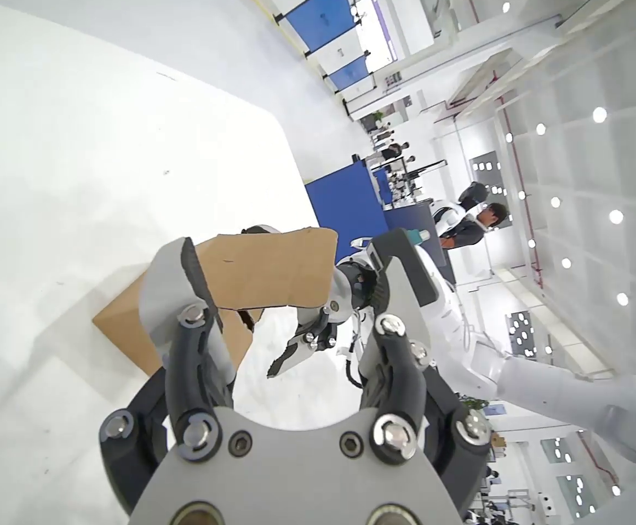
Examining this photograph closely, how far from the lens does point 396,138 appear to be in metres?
6.678

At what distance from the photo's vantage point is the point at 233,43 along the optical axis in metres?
2.123

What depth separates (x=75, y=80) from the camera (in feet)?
0.654

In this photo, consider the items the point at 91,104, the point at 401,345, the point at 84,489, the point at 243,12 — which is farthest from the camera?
the point at 243,12

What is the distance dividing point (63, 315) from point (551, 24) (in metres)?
7.086

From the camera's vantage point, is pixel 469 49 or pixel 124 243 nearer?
pixel 124 243

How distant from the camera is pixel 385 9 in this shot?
204.83 inches

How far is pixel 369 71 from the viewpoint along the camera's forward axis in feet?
18.094

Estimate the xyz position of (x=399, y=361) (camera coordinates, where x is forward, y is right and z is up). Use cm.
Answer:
(7.9, 2.4, -2.9)

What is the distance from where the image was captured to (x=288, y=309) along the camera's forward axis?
17.46 inches

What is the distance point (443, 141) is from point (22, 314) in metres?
7.659

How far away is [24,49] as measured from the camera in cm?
16.3

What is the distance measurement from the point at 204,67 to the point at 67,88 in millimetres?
1924

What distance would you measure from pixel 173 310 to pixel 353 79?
6804 mm

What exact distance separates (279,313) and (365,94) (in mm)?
6942

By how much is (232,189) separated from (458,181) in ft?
23.721

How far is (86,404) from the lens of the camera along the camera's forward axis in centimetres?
15.7

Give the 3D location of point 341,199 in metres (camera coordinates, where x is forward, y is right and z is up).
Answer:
(1.081, 0.096, 0.255)

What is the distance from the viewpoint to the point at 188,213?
291 mm

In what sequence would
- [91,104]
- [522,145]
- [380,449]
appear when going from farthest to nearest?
[522,145] → [91,104] → [380,449]

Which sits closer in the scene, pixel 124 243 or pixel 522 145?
pixel 124 243

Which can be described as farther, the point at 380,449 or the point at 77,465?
the point at 77,465

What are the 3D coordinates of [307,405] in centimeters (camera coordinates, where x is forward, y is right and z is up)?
(41.3, -1.7, -22.7)
